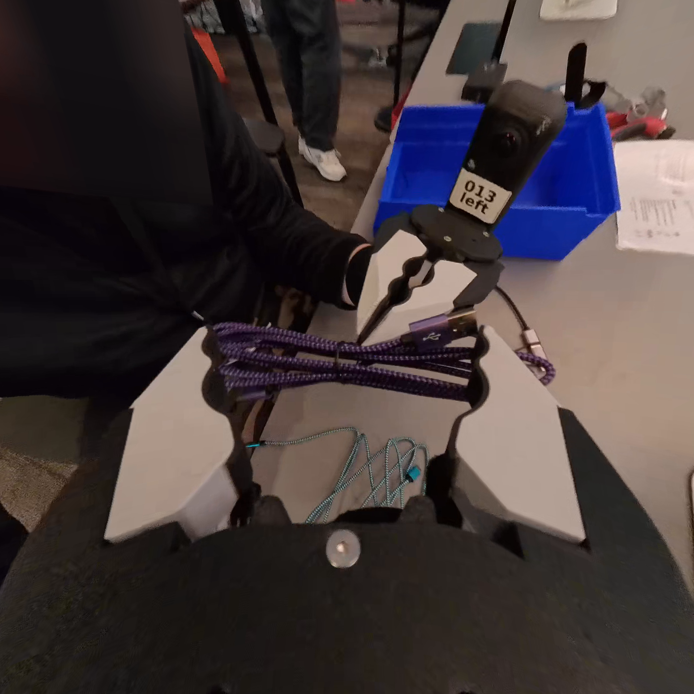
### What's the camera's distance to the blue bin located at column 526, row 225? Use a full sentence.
The image puts the blue bin located at column 526, row 225 at a depth of 15.0 inches.

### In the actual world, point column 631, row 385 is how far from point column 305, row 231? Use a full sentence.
Going straight from point column 631, row 385 to point column 305, row 231 covers 18.0 inches.

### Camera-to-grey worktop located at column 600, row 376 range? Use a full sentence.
Relative to the camera, the grey worktop located at column 600, row 376 sits at a depth of 14.2 inches.

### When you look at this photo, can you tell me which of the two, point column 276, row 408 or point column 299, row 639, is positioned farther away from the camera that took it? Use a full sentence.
Between point column 276, row 408 and point column 299, row 639, the more distant from the lens is point column 276, row 408.

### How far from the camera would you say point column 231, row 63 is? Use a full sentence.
The image puts point column 231, row 63 at a depth of 91.6 inches.

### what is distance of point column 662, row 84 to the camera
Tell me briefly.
The camera depth at point column 662, row 84 is 22.5 inches.

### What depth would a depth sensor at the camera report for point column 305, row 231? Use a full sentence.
The distance between the lens and point column 305, row 231 is 16.1 inches.

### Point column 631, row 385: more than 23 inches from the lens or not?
no

